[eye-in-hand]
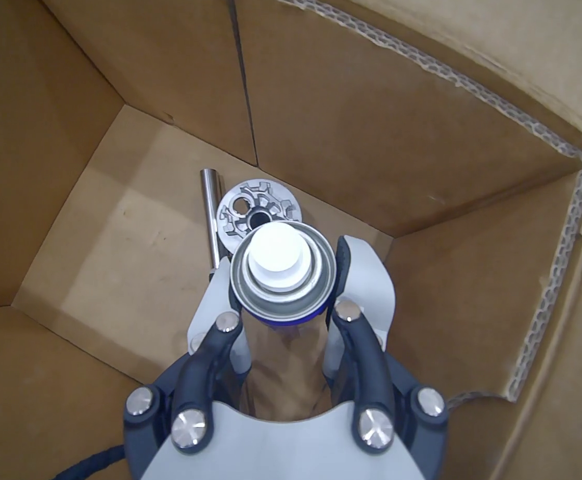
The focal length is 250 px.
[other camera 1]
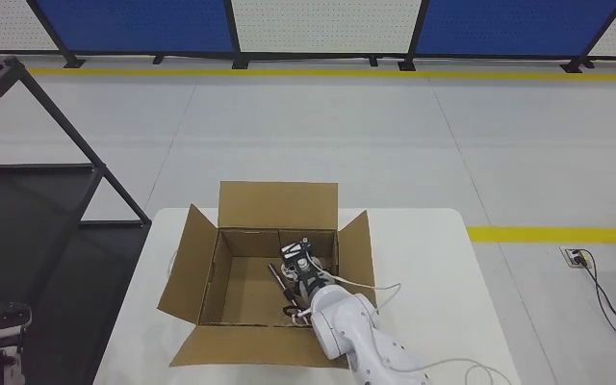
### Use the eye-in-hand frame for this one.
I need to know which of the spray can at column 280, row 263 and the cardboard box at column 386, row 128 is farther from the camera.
The cardboard box.

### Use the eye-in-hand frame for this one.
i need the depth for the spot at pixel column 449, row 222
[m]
0.159 m.

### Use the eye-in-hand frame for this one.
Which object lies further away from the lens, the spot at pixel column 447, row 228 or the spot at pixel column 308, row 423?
The spot at pixel column 447, row 228.

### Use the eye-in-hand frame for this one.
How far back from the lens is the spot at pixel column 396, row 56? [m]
0.084 m.

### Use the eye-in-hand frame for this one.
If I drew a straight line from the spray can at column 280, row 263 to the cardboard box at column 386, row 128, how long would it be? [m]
0.082 m.

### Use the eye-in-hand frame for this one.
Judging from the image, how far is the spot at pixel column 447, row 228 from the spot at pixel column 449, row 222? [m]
0.005 m.

